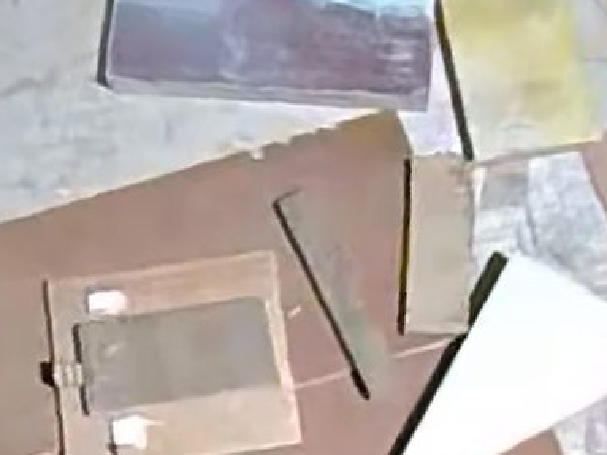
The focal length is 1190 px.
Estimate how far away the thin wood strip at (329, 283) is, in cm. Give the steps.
Edges: (289, 191), (383, 387)
Real span ~ 12.6 cm
Span in pixels = sqrt((383 - 289)**2 + (387 - 191)**2) = 217 px
Depth = focal length * real span / span in pixels = 1190 * 12.6 / 217 = 69.1 cm
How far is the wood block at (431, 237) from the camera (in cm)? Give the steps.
Edges: (442, 155), (432, 339)
Real span ~ 10.7 cm
Span in pixels = sqrt((442 - 432)**2 + (339 - 155)**2) = 184 px
Depth = focal length * real span / span in pixels = 1190 * 10.7 / 184 = 69.2 cm
